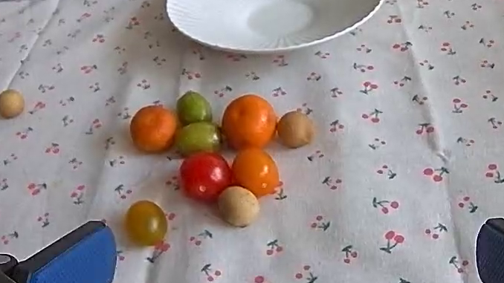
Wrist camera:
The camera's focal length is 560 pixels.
(1) What would you say the width of the red tomato is?
A: 1.4 in
B: 2.9 in
C: 0.7 in
Solution: A: 1.4 in
(2) When you look at this picture and think about how far things are from the camera, which would you say is nearer, the yellow fruit at <9, 102> or the red tomato?
A: the yellow fruit
B: the red tomato
Solution: B: the red tomato
